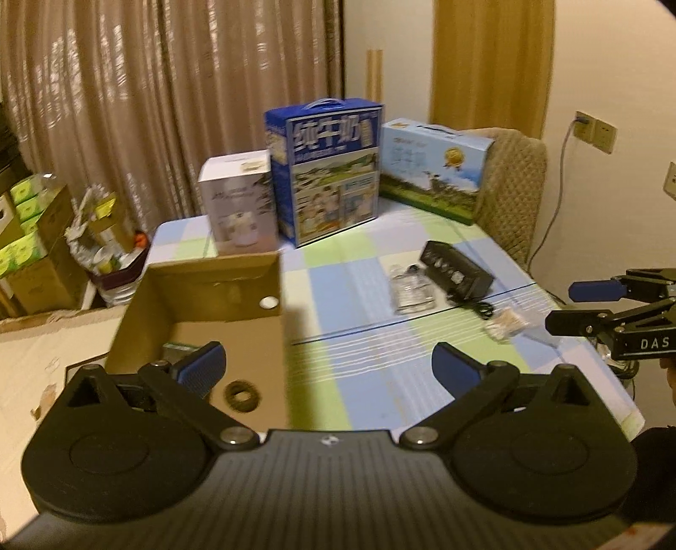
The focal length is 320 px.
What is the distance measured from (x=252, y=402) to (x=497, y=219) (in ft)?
3.156

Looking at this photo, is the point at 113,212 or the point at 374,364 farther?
the point at 113,212

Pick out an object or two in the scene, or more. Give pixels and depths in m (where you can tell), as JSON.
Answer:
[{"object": "white box", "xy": [241, 203], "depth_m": 0.579}, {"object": "open cardboard box", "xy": [199, 313], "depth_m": 0.491}, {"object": "checked tablecloth", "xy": [359, 364], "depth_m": 0.450}, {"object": "handle", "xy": [325, 103], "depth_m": 0.586}, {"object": "dark ring", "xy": [242, 396]}, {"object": "light blue box", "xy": [435, 169], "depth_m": 0.710}]

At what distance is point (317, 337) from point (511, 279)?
0.417m

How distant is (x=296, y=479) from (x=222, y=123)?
1601 millimetres

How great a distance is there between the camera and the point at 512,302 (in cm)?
53.0

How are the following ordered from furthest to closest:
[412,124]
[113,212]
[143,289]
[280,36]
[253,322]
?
[280,36]
[113,212]
[412,124]
[253,322]
[143,289]

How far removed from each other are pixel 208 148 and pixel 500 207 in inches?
53.13

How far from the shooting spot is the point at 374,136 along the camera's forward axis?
0.619m

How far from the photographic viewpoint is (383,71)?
0.959 meters

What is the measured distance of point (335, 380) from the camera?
428mm

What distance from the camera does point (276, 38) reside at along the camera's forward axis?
3.819 ft

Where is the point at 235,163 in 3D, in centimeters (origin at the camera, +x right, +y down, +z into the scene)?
(-18.9, -20.6, 57.5)

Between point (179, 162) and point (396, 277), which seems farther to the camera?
point (179, 162)

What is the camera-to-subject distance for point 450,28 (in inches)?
24.06

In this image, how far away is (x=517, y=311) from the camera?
1.676 feet

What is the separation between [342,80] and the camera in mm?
1358

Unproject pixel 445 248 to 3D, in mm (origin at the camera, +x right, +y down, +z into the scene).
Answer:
(214, -39, 566)
